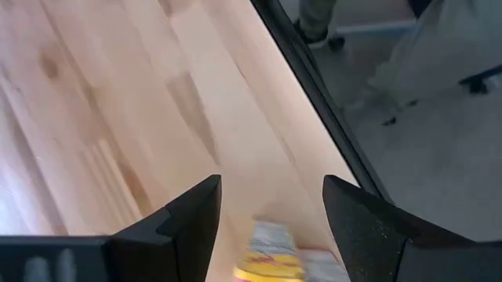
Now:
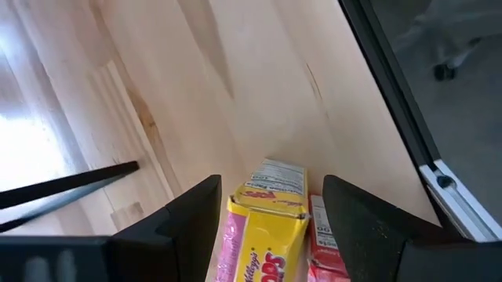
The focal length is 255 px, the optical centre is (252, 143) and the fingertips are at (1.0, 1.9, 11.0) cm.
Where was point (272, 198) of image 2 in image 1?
[272, 262]
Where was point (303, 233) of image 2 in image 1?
out of view
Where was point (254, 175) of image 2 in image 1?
[251, 242]
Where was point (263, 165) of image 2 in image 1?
[255, 228]
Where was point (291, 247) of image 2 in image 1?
out of view
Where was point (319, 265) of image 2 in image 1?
out of view
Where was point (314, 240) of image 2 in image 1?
out of view
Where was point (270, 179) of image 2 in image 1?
[265, 243]
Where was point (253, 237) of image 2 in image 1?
out of view
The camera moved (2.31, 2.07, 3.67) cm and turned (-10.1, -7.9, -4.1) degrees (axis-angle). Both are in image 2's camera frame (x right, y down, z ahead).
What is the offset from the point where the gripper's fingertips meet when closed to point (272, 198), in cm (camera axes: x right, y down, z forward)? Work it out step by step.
Same point in image 1: (272, 262)
Lens distortion: small
Without the rotation = (272, 262) rotated by (10.1, 7.9, 4.1) degrees = (299, 215)
Disparity in x = 299 - 272 = 27 px
Pixels from centre = 299 - 252 = 47 px
Depth = (focal length · move right - pixels from centre · move ahead) / disparity = (255 · 2.31 - 47 · 3.67) / 27 = (589.05 - 172.49) / 27 = 416.56 / 27 = 15.4 cm
Right of the camera = (x - centre x) · depth / focal length = (272 - 252) · 15.4 / 255 = 1.2 cm
Down from the camera = (y - centre y) · depth / focal length = (198 - 143) · 15.4 / 255 = 3.3 cm
From the fingertips = (right, down, depth) - fingertips = (1.2, 3.3, 15.4) - (1.0, 1.9, 11.0) = (0.2, 1.4, 4.4) cm
Would the fingertips close on that exact spot? no
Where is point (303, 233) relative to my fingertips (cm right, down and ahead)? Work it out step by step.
Same point in image 1: out of view, so can't triangulate
Depth ≈ 13.9 cm
Right of the camera = (x - centre x) · depth / focal length = (303 - 252) · 13.9 / 255 = 2.8 cm
Down from the camera = (y - centre y) · depth / focal length = (233 - 143) · 13.9 / 255 = 4.9 cm
From the fingertips = (right, down, depth) - fingertips = (2.8, 4.9, 13.9) - (1.0, 1.9, 11.0) = (1.8, 3.0, 2.9) cm
Would the fingertips close on that exact spot? no
